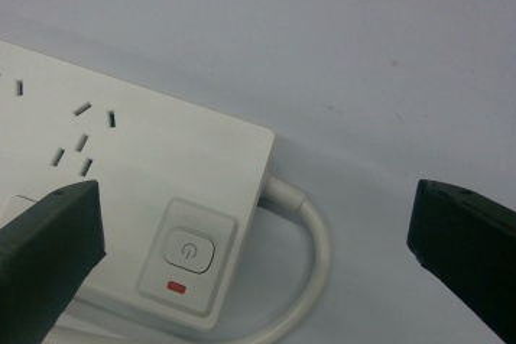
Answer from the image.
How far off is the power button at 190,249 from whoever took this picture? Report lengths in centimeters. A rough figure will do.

It's roughly 12 centimeters from the lens.

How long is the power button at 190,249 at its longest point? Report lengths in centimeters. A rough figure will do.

around 2 centimeters

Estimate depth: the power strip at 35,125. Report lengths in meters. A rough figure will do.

Close to 0.13 meters.

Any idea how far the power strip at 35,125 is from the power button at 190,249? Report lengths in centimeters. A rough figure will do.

I get 8 centimeters.

